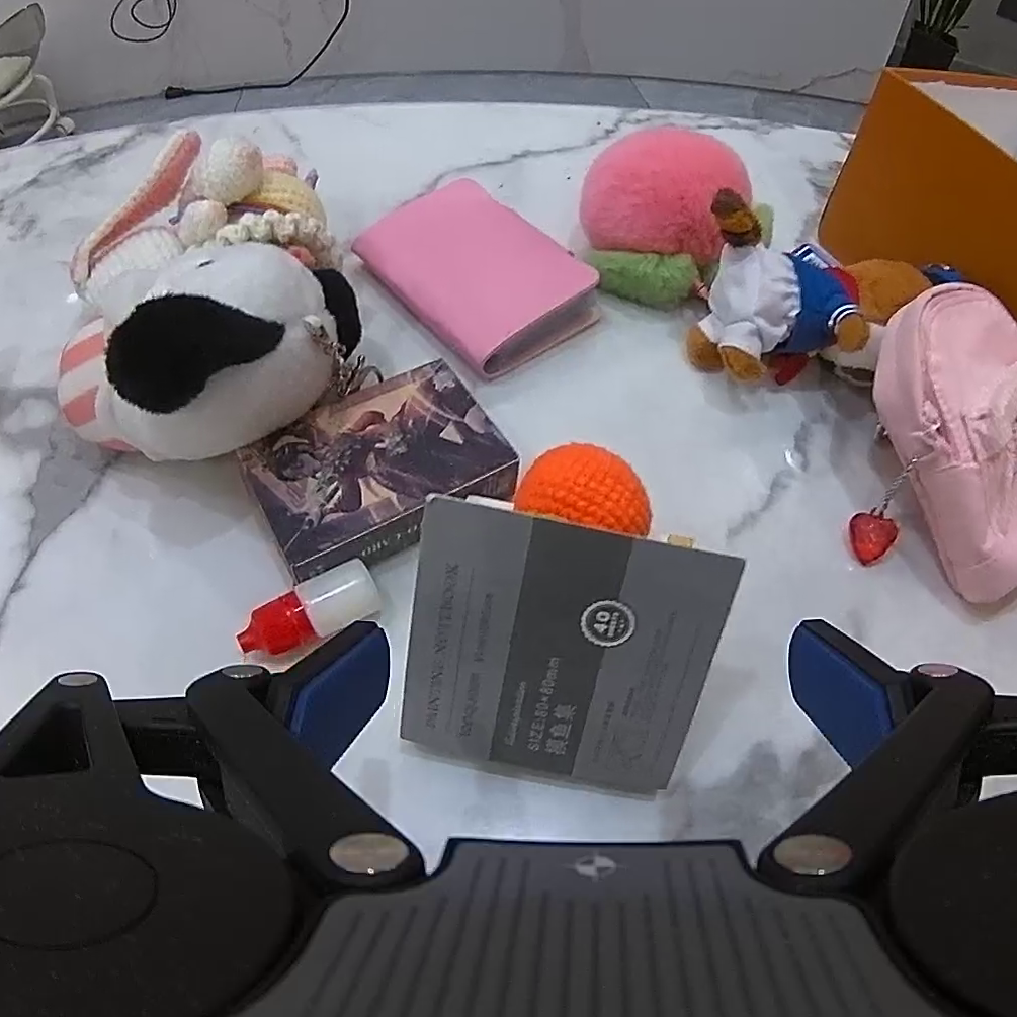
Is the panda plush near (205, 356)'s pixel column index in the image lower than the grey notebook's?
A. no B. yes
B.

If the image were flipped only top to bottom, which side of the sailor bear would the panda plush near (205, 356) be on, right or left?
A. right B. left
B.

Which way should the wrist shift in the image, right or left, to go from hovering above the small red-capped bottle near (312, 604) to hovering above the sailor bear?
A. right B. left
A.

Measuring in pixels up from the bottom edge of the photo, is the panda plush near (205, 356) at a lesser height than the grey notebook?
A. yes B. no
B.

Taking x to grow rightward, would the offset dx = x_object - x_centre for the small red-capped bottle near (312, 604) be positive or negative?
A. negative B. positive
A.

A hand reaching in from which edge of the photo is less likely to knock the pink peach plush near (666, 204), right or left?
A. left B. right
A.

